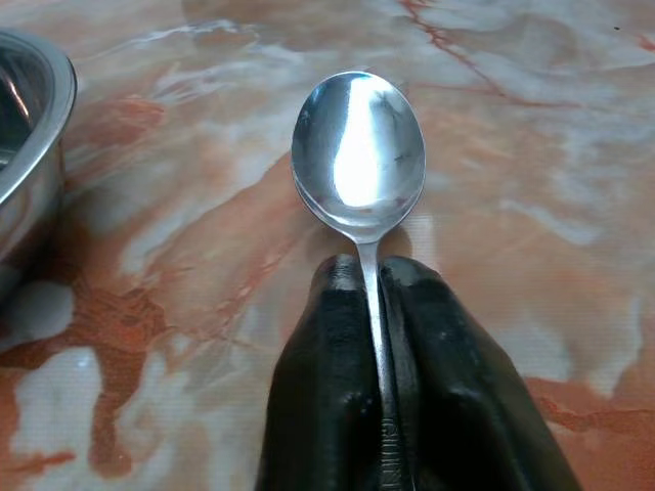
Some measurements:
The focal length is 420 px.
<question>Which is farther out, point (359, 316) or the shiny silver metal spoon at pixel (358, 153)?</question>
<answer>the shiny silver metal spoon at pixel (358, 153)</answer>
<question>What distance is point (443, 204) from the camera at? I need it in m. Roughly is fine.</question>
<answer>0.14 m</answer>
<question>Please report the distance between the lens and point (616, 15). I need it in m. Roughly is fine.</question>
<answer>0.23 m</answer>
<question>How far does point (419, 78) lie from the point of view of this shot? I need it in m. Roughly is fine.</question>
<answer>0.20 m</answer>
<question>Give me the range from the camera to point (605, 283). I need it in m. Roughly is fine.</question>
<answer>0.12 m</answer>
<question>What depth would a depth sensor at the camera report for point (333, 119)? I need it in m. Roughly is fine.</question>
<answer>0.13 m</answer>
